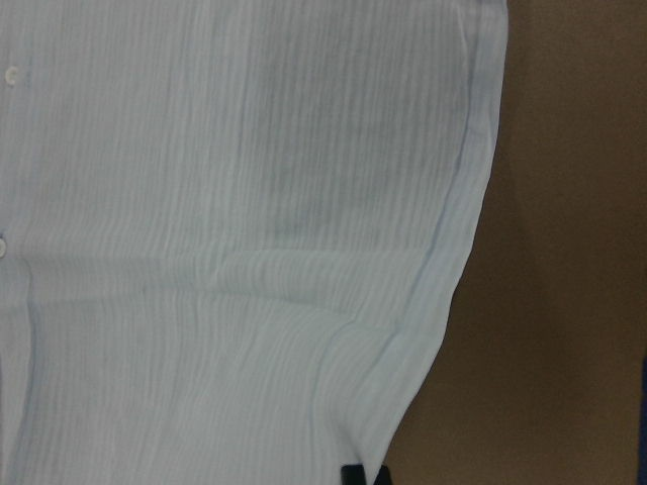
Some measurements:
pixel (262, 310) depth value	0.251 meters
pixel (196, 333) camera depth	0.261 meters
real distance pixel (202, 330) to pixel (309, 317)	0.063 meters
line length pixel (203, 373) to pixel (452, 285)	0.143 meters
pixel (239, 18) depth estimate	0.256 meters
